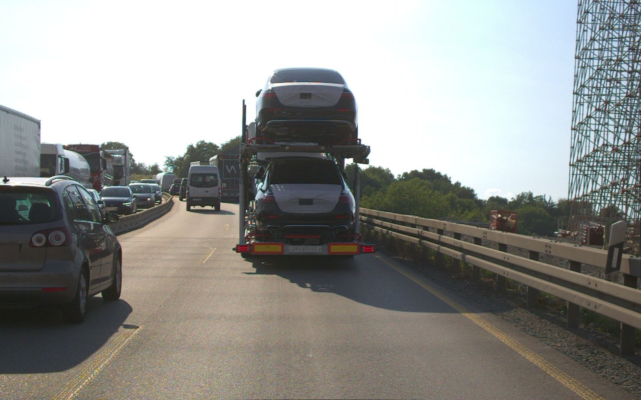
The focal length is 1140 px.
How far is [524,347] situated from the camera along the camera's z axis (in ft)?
35.8

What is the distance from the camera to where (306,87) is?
20.1m

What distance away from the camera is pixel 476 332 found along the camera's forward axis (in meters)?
11.9

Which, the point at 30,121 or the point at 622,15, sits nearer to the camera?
the point at 30,121

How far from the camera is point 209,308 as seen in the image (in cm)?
1384

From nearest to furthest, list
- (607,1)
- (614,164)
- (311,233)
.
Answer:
(311,233), (614,164), (607,1)

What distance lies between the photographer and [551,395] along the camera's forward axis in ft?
27.3

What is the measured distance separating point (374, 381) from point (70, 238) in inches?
160

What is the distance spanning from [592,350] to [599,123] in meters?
49.7

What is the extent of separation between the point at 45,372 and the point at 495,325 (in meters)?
5.32

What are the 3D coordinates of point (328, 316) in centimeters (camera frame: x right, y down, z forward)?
(11, 140, 1338)

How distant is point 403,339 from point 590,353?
185 centimetres

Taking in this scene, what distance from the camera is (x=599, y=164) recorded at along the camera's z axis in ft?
192

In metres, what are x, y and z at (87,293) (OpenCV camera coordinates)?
(-2.44, 1.03, 12.06)

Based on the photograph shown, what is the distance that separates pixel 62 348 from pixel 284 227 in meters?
10.2

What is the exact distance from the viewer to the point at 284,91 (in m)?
20.2

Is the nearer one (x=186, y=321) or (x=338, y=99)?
(x=186, y=321)

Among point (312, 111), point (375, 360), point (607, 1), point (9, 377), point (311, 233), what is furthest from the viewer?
point (607, 1)

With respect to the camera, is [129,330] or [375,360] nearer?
[375,360]

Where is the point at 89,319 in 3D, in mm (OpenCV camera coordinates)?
(-2545, 1368, 12703)

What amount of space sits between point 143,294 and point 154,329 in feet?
13.3

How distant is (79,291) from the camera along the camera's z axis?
11666 millimetres

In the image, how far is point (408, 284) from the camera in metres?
17.8
